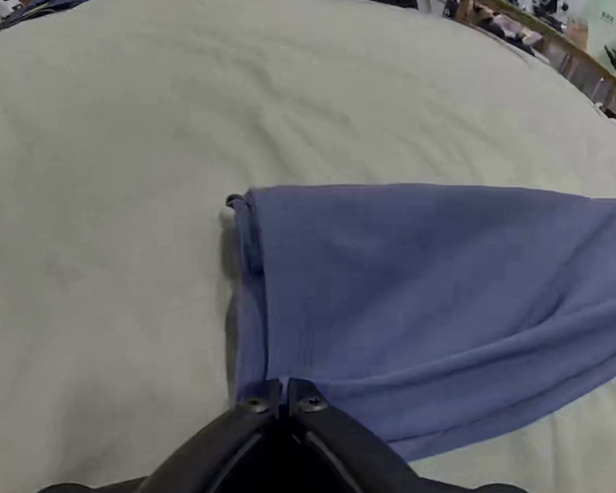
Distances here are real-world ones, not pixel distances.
The straight-line distance between pixel column 288, row 19 and pixel column 156, row 267 is 461 millimeters.
The distance from the camera to pixel column 156, row 267 is 127 millimeters.
Along the camera's viewing axis, pixel column 88, row 243 is 126 millimeters out.
Looking through the camera, pixel column 113, row 140 is about 168 millimeters away.
Of pixel column 278, row 162 and pixel column 288, row 19, the one sitting further away is pixel column 288, row 19.
The range from the camera to pixel column 187, row 170 is 162 millimeters.
From the lens, pixel column 479, row 158 is about 228 millimeters away.
The straight-line distance between pixel column 187, row 170 and pixel column 278, row 162 is 53 millimeters.
